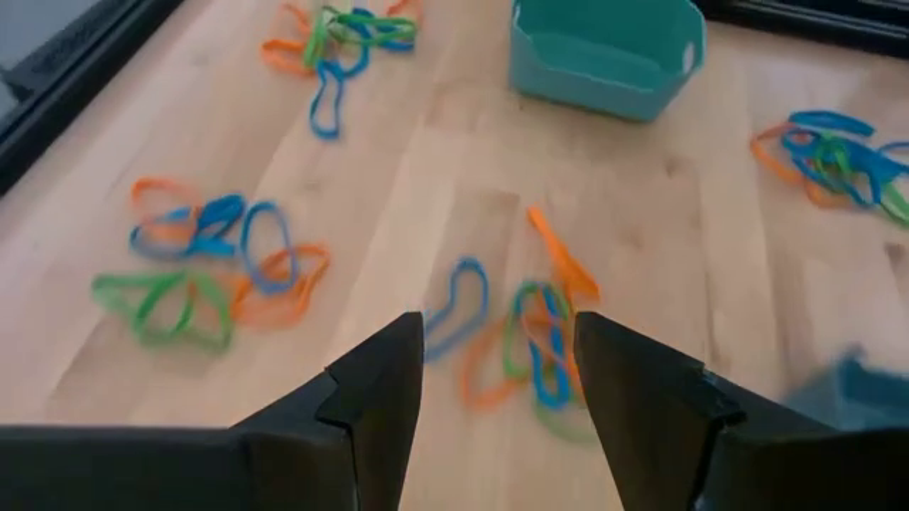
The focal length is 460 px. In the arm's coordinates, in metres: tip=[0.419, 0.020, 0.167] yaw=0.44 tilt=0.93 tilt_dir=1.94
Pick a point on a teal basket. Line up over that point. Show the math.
Teal basket: pixel (607, 54)
Where the gripper would land: (450, 463)
Gap right in the picture ~ 0.144 m
Gap up in the picture ~ 0.352 m
Picture right, in the arm's axes = (cos(yaw), sin(yaw)) = (cos(0.44), sin(0.44)) = (0.905, 0.426)
Picture up, in the arm's axes = (-sin(yaw), cos(yaw)) = (-0.426, 0.905)
Move = gap right * picture right + gap up * picture up = 0.144 * (0.905, 0.426) + 0.352 * (-0.426, 0.905) = (-0.020, 0.380) m
Goal = tip + move = (0.419, 0.020) + (-0.020, 0.380) = (0.399, 0.400) m
Length of the move = sqrt((-0.020)**2 + 0.380**2) = 0.381 m
Lined up before the move (within 0.02 m)? 0.381 >= 0.02, so no
